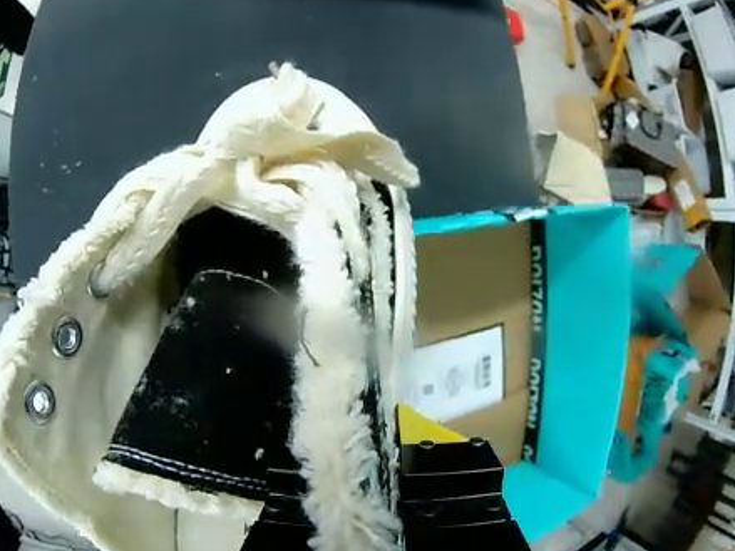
Estimate the true distance between the spot at pixel (529, 12) and the spot at pixel (489, 230). Answer in cm. Roughly is fine. Say it as you would aloud.
One hundred sixty-eight centimetres.

I'm trying to tell which is farther from the camera, the spot at pixel (444, 329) or the spot at pixel (690, 293).
The spot at pixel (690, 293).

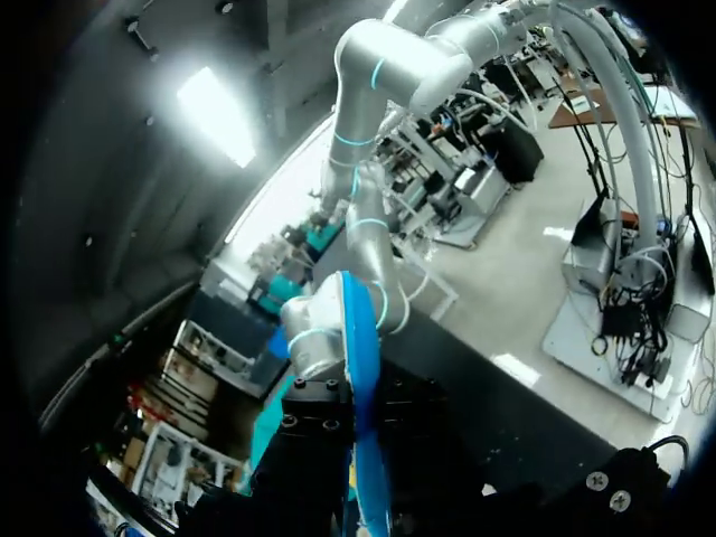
Estimate the true distance between the spot at pixel (548, 178) and the spot at pixel (189, 188). Answer in cm. Roughly is fine. Say it as you would aloud.
Four hundred seventy-eight centimetres.

I'm trying to tell which is farther from the camera, the spot at pixel (291, 288) or the spot at pixel (189, 188).
The spot at pixel (189, 188).

